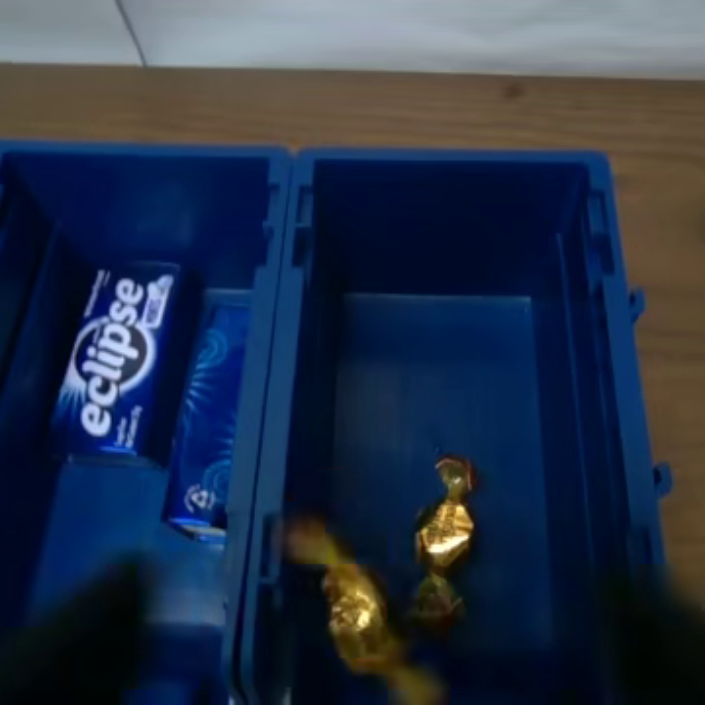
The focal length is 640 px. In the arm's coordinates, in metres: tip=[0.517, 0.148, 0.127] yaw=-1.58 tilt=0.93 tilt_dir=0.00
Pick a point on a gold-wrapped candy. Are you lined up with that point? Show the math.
Gold-wrapped candy: at (447, 527)
Spot straight below the gripper: (388, 610)
Offset right in the image ≈ 0.020 m
Offset up in the image ≈ 0.027 m
Image right, in the arm's axes = (cos(yaw), sin(yaw)) = (cos(-1.58), sin(-1.58)) = (-0.009, -1.000)
Image up, in the arm's axes = (-sin(yaw), cos(yaw)) = (1.000, -0.009)
Move = offset right × image right + offset up × image up = 0.020 × (-0.009, -1.000) + 0.027 × (1.000, -0.009) = (0.027, -0.020) m
New position = tip + move = (0.517, 0.148) + (0.027, -0.020) = (0.544, 0.128) m
Distance to move = √(0.027² + (-0.020)²) = 0.034 m
Lined up (within 0.02 m)? 0.034 ≥ 0.02, so no
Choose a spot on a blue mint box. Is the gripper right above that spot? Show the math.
Blue mint box: at (212, 400)
Spot straight below the gripper: (388, 610)
Offset right in the image ≈ -0.061 m
Offset up in the image ≈ 0.061 m
Image right, in the arm's axes = (cos(yaw), sin(yaw)) = (cos(-1.58), sin(-1.58)) = (-0.009, -1.000)
Image up, in the arm's axes = (-sin(yaw), cos(yaw)) = (1.000, -0.009)
Move = offset right × image right + offset up × image up = -0.061 × (-0.009, -1.000) + 0.061 × (1.000, -0.009) = (0.062, 0.060) m
New position = tip + move = (0.517, 0.148) + (0.062, 0.060) = (0.579, 0.208) m
Distance to move = √(0.062² + 0.060²) = 0.086 m
Lined up (within 0.02 m)? 0.086 ≥ 0.02, so no
